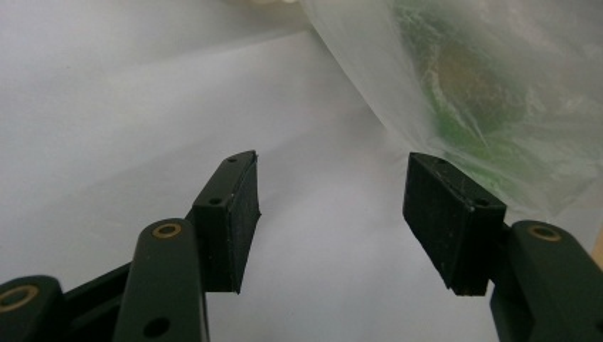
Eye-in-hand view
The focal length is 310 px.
Operator: Would point (278, 270) be farther from the viewpoint than point (59, 257)?
1) No
2) Yes
Robot: 2)
Operator: Any idea how far point (7, 124) is from point (383, 260)?
1) 26.8 cm
2) 17.5 cm
Robot: 2)
Operator: Say the depth of point (148, 13).
1) 10.5 cm
2) 16.7 cm
Robot: 2)
Operator: Can you tell me which is farther away, point (7, 124) or point (383, 260)?
1) point (383, 260)
2) point (7, 124)
Robot: 1)
